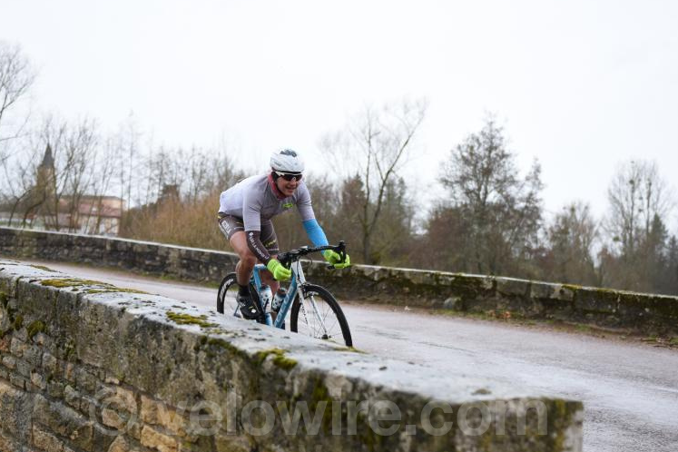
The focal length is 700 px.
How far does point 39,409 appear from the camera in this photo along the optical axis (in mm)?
4777

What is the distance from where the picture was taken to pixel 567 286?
1151 cm

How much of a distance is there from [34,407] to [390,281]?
9452 mm

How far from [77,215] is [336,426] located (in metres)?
44.0

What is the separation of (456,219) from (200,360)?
37687 millimetres

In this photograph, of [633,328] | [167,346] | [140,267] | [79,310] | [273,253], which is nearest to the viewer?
[167,346]

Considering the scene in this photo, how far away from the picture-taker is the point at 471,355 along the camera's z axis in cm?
785

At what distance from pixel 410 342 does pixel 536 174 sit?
3553cm

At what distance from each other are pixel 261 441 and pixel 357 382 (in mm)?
701

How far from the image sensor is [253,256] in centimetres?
590

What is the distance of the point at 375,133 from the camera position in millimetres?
36552

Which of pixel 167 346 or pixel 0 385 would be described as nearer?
pixel 167 346

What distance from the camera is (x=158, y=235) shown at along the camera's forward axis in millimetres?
25128

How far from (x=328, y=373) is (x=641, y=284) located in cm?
5255

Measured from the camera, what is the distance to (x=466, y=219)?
4021 cm

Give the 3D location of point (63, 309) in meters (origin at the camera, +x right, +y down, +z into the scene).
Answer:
(-1.84, 0.56, 4.60)

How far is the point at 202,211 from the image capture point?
24517 millimetres

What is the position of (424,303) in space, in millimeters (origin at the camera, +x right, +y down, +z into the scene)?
(1609, 1468, 13170)

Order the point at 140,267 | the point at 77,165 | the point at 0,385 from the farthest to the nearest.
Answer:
1. the point at 77,165
2. the point at 140,267
3. the point at 0,385

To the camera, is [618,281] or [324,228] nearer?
[324,228]

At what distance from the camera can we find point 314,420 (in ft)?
9.03

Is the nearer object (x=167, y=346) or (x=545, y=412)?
(x=545, y=412)

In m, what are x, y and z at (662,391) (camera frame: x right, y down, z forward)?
(2.97, 1.53, 6.45)
